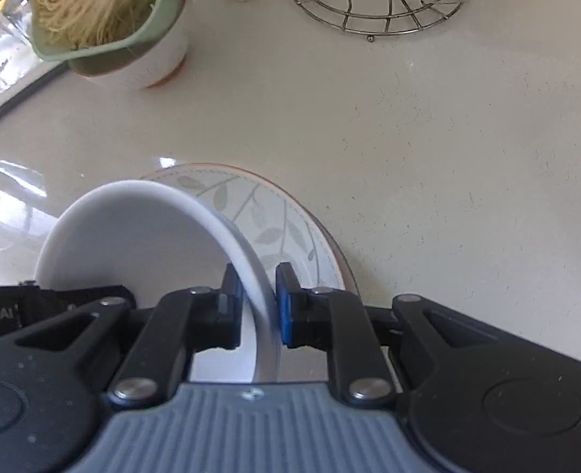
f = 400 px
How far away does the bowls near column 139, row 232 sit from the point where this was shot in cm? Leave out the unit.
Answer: 16.4
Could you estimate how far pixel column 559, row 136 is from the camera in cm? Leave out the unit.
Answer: 23.0
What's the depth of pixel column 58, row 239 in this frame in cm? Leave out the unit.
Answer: 15.0
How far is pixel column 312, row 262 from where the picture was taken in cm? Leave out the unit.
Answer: 21.0
